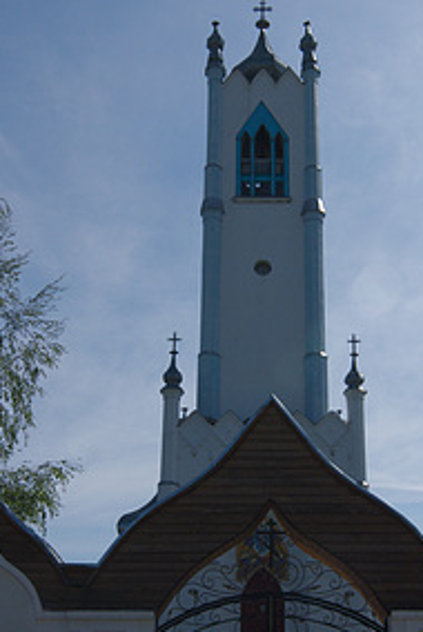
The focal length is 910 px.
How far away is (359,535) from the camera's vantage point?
36.1 feet

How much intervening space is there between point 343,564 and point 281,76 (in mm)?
25243

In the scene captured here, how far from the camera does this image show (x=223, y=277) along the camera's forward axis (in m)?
29.5

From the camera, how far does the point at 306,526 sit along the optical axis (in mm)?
11076

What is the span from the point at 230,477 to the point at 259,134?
2243cm

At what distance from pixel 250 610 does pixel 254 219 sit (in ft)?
46.7

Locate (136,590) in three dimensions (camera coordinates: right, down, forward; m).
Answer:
(-0.90, 3.33, 10.79)

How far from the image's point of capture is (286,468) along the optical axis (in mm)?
11369

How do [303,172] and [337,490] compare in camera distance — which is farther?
[303,172]

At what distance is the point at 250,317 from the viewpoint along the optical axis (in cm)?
2894

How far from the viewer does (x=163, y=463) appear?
2620 cm

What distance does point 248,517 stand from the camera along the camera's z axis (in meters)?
11.1

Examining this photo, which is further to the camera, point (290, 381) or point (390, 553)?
point (290, 381)

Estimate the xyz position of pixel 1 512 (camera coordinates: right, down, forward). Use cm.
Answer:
(-260, 245, 1126)

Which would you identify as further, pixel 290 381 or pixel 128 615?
pixel 290 381

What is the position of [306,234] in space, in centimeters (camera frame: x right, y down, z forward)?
(312, -262, 2978)

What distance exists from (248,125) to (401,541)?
23.2m

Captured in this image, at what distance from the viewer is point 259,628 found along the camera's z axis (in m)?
18.7

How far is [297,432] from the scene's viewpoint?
1155cm

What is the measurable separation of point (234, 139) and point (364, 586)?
23.2m

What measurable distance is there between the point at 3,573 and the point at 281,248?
20.3 meters
